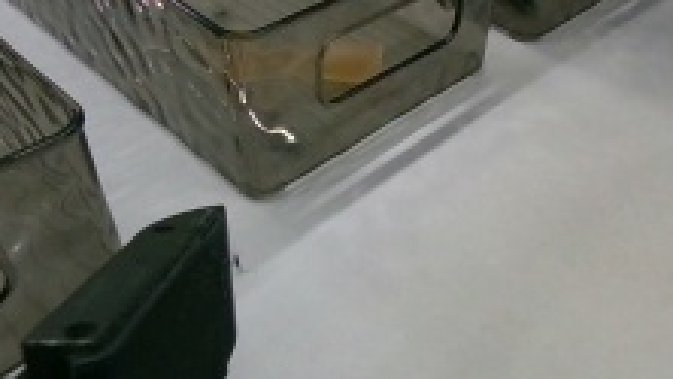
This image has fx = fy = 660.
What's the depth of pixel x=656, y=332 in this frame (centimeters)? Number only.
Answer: 22.0
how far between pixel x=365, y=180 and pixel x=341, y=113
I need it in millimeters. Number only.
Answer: 30
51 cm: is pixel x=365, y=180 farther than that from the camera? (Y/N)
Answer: N.
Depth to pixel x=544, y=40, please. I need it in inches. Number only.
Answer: 14.2
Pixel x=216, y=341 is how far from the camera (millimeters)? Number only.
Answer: 95
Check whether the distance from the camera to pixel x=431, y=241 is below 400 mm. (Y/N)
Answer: Y.
